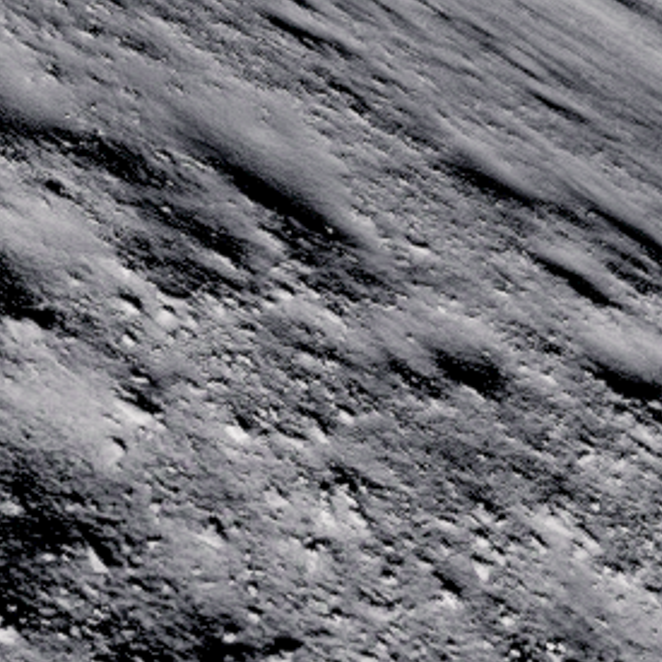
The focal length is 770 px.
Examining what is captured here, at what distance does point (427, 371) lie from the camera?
3.61 metres

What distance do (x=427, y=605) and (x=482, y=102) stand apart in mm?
6392

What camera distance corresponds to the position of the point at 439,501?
296 cm

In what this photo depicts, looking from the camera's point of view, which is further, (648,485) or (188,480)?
(648,485)

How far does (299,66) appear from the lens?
5981mm

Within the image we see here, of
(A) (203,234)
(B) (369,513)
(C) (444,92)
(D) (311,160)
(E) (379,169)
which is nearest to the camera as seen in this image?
(B) (369,513)

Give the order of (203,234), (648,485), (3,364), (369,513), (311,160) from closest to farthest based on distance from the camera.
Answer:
(3,364), (369,513), (203,234), (648,485), (311,160)

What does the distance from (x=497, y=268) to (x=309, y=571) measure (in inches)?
118

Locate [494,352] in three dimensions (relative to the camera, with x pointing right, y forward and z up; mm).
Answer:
(846, 4071, -108)

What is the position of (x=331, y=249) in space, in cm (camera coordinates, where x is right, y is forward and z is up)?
(-1, 403, 43)

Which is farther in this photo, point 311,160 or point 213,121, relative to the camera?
point 311,160

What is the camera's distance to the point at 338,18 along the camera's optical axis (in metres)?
7.65

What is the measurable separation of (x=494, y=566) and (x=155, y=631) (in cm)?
136

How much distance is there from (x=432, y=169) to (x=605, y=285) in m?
1.50

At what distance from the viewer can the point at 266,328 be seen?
10.6ft

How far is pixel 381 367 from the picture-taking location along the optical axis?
136 inches

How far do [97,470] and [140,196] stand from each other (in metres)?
1.62

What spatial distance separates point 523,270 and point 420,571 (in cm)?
290

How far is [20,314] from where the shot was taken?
2557 mm

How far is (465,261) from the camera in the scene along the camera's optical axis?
4764 mm

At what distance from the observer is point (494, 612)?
2682mm

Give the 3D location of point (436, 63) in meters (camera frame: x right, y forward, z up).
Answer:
(1.12, 8.21, 2.86)
